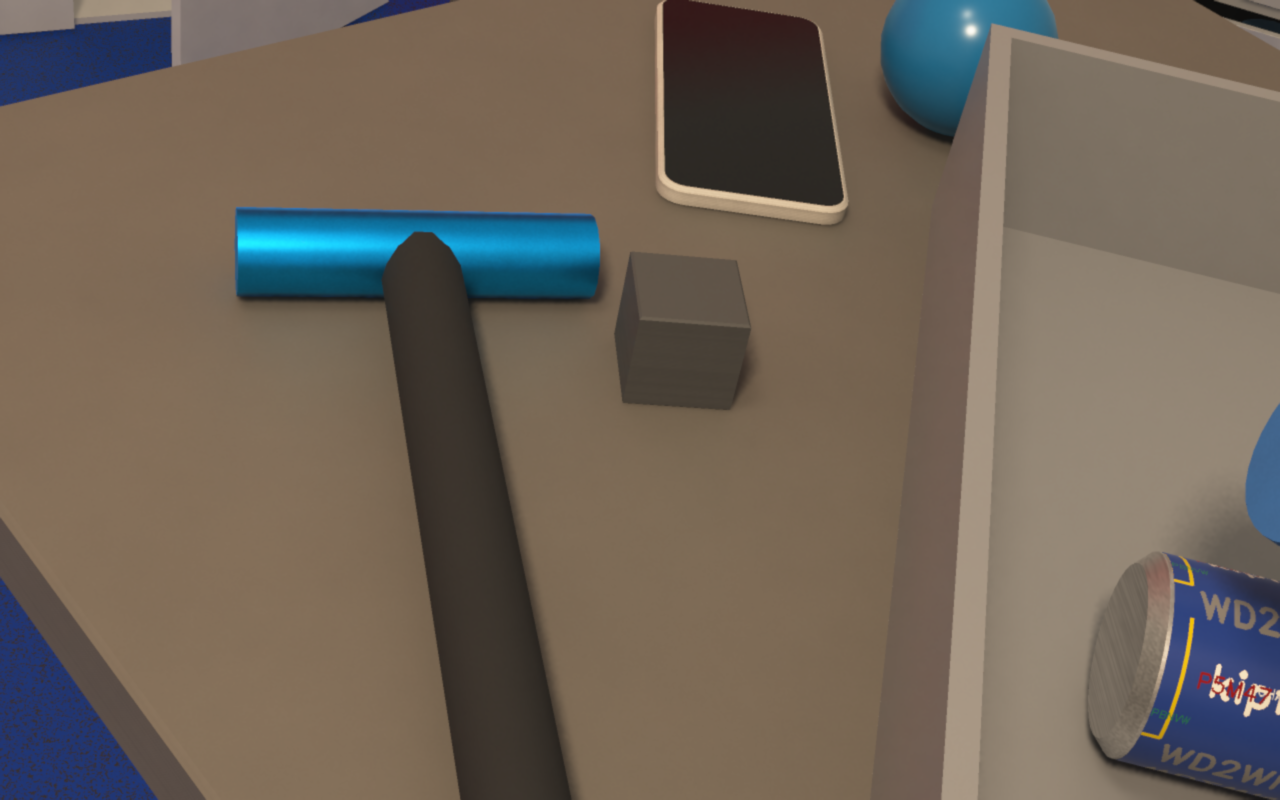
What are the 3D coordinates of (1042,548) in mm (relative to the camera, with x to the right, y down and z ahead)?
(116, 43, 507)

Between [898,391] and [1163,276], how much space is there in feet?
0.44

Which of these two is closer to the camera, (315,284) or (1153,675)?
(1153,675)

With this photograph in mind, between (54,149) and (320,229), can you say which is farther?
(54,149)

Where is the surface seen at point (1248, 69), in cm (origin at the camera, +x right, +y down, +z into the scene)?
(26.6, -14.5, 77.3)

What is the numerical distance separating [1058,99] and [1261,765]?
26.2cm

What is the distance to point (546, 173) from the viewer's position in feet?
2.03

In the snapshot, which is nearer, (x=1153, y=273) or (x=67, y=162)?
(x=67, y=162)

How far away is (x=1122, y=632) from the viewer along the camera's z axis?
1.450 feet

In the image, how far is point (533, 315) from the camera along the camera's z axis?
0.56m

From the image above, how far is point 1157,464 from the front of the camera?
546 mm

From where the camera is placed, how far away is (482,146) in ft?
2.05

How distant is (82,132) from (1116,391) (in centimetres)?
35.2

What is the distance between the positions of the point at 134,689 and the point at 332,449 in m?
0.10

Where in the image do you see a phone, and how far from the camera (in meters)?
(745, 114), 0.656 meters

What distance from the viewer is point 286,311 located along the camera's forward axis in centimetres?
53.7

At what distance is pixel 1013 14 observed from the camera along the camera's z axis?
64.0 centimetres

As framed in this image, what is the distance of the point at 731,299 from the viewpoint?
523 mm
